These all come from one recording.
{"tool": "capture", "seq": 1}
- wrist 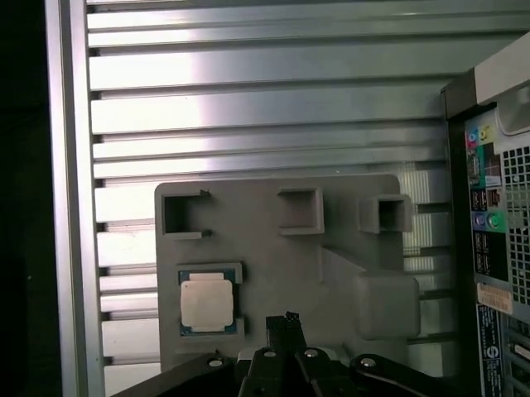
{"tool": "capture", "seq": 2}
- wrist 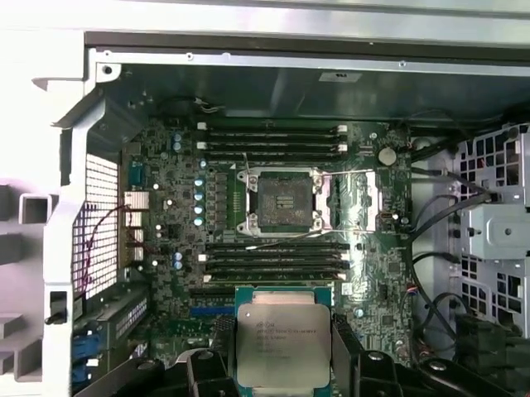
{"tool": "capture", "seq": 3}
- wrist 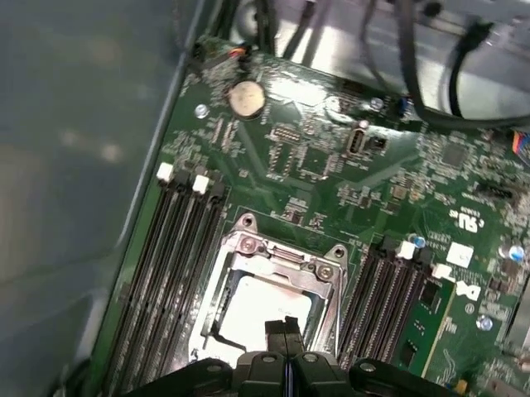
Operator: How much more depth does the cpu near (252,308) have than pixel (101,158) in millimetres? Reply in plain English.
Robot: Roughly 43 millimetres.
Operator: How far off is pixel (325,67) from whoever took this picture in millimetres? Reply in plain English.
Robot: 203 millimetres.
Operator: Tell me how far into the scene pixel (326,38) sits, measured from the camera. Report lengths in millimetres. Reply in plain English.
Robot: That's 203 millimetres.
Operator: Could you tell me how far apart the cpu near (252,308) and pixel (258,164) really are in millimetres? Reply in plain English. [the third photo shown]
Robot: Just about 82 millimetres.
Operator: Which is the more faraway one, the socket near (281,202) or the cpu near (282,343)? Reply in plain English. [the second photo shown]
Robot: The socket, it's more distant.
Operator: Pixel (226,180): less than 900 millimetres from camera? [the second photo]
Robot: Yes.
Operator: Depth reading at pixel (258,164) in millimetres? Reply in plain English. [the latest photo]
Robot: Around 191 millimetres.
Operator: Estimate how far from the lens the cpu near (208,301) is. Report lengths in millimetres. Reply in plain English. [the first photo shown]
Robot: The cpu near (208,301) sits about 272 millimetres away.
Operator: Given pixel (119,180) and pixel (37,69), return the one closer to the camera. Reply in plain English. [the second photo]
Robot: Closer: pixel (37,69)
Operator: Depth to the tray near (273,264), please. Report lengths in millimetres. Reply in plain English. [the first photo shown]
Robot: The camera is 289 millimetres from the tray near (273,264).
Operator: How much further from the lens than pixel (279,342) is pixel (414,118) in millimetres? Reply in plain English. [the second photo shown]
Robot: The gap is 206 millimetres.
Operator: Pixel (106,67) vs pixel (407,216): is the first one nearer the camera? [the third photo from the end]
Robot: No.
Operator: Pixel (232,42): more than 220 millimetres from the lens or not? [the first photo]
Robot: Yes.
